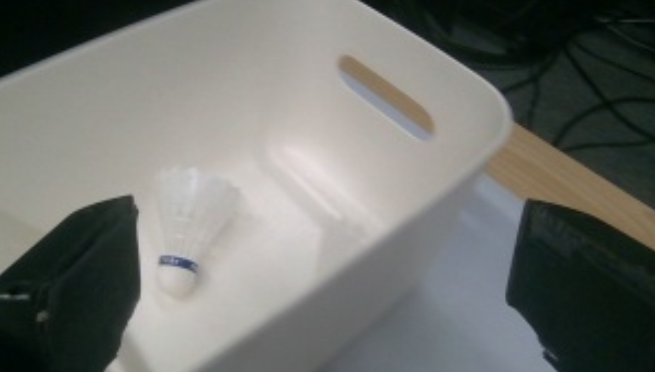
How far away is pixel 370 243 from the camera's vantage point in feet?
0.598

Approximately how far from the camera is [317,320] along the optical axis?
20.2cm

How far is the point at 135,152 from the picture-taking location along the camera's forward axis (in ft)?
1.022

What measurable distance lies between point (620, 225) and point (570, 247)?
1.279ft

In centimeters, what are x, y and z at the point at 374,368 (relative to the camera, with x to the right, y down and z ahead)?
(2.9, 11.4, 30.0)

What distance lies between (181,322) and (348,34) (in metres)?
0.214

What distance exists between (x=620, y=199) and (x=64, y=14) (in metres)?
1.181

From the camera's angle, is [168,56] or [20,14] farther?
[20,14]

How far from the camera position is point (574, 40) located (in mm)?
1685

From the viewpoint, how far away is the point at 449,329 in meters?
0.322

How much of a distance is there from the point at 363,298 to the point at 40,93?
199mm

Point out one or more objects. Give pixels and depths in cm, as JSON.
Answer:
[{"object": "shuttlecock", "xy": [187, 225], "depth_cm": 34.0}]

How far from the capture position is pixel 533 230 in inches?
3.55

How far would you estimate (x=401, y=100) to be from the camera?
1.585 ft

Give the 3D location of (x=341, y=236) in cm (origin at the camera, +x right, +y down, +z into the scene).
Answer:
(0.9, 3.7, 35.5)

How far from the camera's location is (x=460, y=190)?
223mm

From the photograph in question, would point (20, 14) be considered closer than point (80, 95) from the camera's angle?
No

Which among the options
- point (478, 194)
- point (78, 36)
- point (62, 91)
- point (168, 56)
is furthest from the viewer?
point (78, 36)
